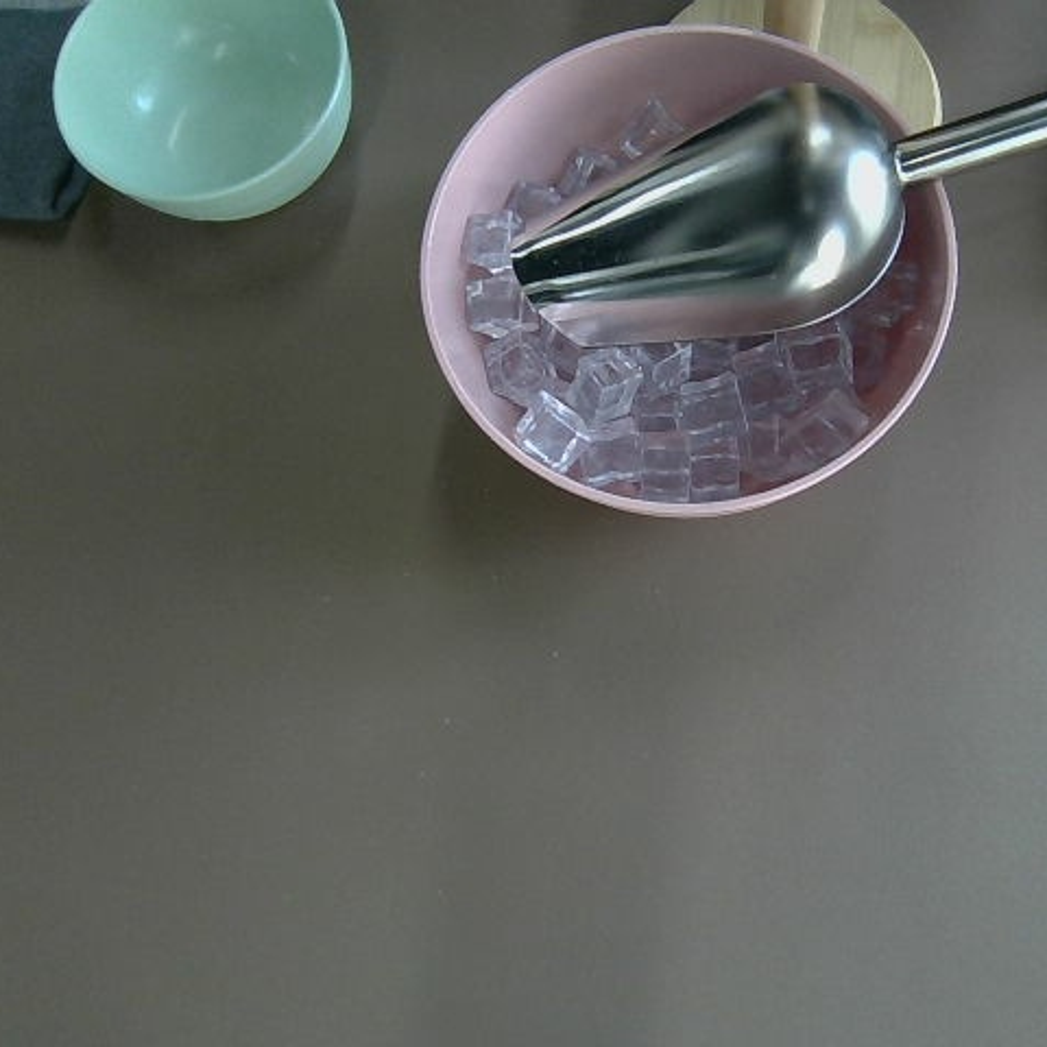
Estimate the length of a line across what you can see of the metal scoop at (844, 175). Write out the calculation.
Physical span ≈ 7.3 cm
Endpoints: (793, 83), (891, 258)
Apparent span = √((891 - 793)² + (258 - 83)²) = 201 px
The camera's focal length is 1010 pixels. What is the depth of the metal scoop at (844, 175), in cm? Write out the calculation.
Distance from the camera = focal length × physical span / apparent span = 1010 × 7.3 / 201 = 36.7 cm
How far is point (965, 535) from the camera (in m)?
0.439
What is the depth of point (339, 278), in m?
0.484
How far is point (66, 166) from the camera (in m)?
0.496
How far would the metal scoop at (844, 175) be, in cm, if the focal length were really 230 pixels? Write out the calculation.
Distance from the camera = focal length × physical span / apparent span = 230 × 7.3 / 201 = 8.4 cm
